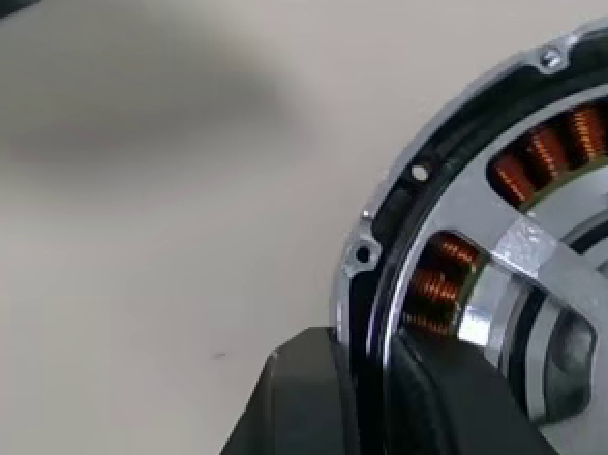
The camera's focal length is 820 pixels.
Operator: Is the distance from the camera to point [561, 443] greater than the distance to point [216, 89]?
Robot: No
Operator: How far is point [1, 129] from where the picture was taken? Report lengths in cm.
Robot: 14.4 cm
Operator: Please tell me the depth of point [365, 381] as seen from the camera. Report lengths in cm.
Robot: 9.4 cm
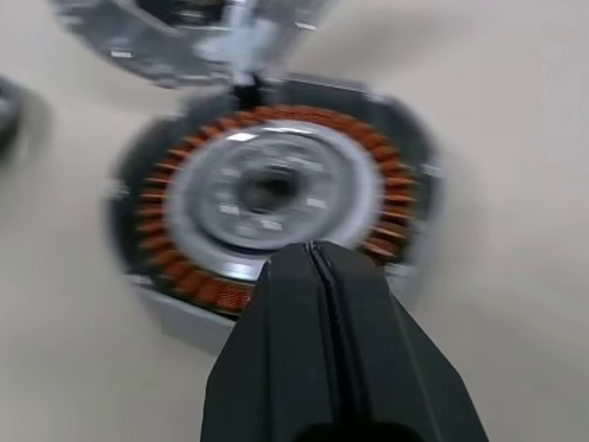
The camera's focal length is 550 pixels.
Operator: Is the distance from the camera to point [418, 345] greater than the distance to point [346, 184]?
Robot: No
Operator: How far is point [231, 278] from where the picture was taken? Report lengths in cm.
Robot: 13.8 cm
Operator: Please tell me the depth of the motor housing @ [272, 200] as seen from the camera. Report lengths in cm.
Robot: 15.2 cm
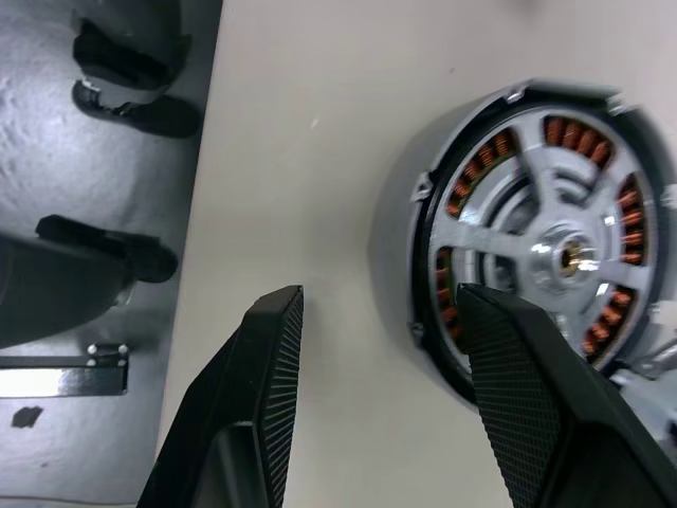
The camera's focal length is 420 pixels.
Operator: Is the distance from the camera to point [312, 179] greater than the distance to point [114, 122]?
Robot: No
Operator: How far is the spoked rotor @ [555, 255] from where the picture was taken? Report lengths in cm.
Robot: 11.3 cm
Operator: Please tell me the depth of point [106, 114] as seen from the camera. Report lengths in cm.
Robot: 69.6 cm
